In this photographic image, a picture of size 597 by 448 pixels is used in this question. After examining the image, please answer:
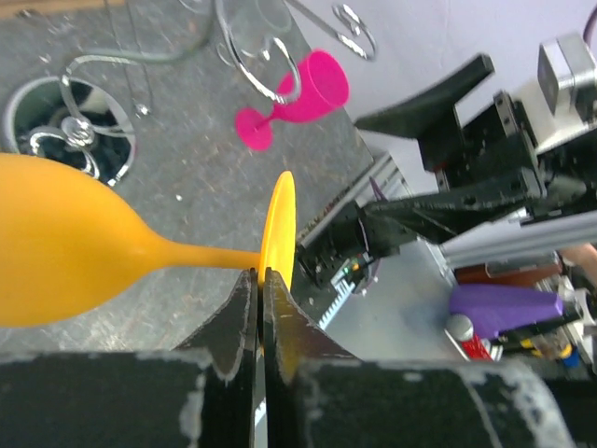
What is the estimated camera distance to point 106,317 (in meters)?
0.428

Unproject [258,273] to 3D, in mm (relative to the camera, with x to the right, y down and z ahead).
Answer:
(-14, 17, 136)

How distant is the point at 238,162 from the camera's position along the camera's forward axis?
0.618 metres

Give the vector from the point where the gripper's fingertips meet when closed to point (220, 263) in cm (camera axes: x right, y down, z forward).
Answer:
(-1.9, -0.3, 1.7)

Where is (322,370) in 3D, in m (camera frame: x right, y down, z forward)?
(0.002, 0.012, 0.033)

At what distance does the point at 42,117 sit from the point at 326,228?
45.6 centimetres

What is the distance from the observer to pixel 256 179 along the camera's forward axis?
634 millimetres

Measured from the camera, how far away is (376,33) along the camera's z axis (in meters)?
0.800

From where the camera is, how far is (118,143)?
1.545ft

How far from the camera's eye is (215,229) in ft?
1.828

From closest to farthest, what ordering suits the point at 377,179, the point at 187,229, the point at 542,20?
1. the point at 187,229
2. the point at 542,20
3. the point at 377,179

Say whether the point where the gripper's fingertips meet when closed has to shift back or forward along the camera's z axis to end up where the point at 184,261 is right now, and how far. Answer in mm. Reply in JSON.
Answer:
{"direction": "forward", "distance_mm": 19}

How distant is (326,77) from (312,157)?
0.654 ft

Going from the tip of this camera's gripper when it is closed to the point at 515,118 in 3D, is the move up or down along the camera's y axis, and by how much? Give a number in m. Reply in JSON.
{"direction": "up", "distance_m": 0.104}

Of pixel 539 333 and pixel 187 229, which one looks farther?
pixel 539 333

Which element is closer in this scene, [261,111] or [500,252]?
[261,111]

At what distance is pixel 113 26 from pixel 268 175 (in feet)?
0.996

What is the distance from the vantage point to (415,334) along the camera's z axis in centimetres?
81.5

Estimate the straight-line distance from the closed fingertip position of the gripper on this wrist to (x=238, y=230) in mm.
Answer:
443

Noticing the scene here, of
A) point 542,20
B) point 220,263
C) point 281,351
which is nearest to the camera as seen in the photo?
point 281,351

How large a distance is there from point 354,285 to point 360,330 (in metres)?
0.079

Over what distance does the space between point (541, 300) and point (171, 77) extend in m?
0.798

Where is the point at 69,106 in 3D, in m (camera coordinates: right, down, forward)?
(-0.265, -0.135, 0.446)

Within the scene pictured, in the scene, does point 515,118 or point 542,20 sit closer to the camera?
point 515,118

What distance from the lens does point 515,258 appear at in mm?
921

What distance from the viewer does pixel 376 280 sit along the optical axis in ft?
2.524

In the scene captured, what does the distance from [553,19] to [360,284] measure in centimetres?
52.3
